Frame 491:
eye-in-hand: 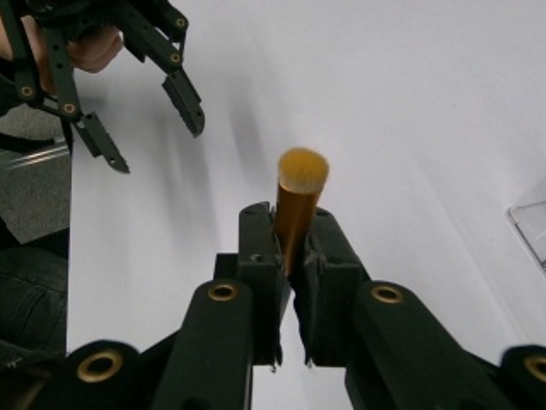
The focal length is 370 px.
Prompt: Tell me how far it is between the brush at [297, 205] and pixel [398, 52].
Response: Close to 33.8 centimetres.

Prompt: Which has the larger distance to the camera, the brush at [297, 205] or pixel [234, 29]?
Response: Probably pixel [234, 29].

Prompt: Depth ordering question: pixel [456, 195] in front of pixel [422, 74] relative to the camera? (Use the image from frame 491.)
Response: Yes.

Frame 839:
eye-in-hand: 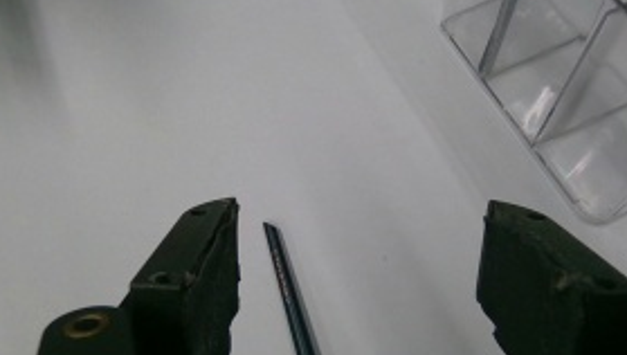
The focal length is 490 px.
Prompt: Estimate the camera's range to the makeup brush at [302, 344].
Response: Around 18.9 centimetres.

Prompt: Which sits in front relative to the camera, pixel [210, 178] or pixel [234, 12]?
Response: pixel [210, 178]

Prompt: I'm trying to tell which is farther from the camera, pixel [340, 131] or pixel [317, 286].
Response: pixel [340, 131]

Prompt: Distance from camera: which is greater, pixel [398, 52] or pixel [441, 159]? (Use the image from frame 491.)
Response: Pixel [398, 52] is farther.

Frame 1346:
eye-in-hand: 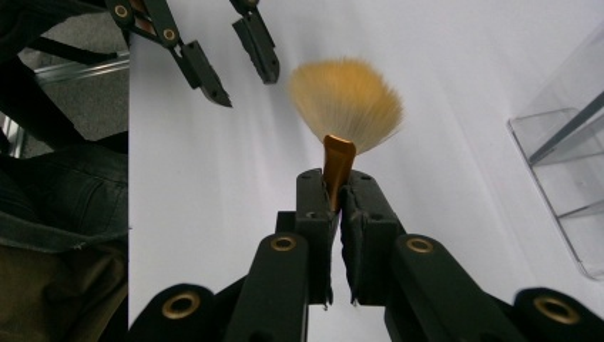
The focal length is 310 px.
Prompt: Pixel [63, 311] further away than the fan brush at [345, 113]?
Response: Yes.

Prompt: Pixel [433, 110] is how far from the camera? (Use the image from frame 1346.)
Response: Close to 26.0 centimetres.

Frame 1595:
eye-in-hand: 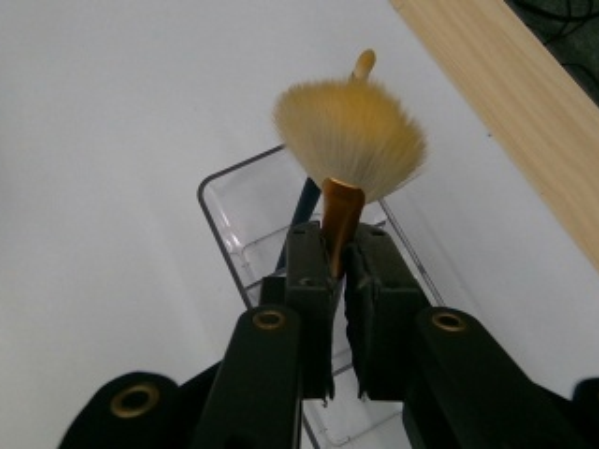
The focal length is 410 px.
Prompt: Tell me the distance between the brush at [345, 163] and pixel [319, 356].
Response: 4.5 centimetres or so.

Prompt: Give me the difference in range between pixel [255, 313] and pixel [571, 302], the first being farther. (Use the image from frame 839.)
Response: Roughly 13.1 centimetres farther from the camera.

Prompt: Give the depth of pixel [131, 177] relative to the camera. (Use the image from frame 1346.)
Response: That's 26.4 centimetres.

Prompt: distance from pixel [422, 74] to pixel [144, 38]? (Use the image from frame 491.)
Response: My estimate is 24.9 centimetres.

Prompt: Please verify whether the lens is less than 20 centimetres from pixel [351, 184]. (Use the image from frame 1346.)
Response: Yes.

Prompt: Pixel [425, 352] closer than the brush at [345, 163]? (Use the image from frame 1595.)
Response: Yes.

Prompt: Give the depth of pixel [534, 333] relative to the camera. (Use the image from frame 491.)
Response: Roughly 22.7 centimetres from the viewpoint.

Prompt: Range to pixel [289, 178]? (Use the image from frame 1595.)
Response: That's 26.2 centimetres.

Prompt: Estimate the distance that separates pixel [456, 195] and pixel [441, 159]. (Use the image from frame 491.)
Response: The distance is about 3.3 centimetres.

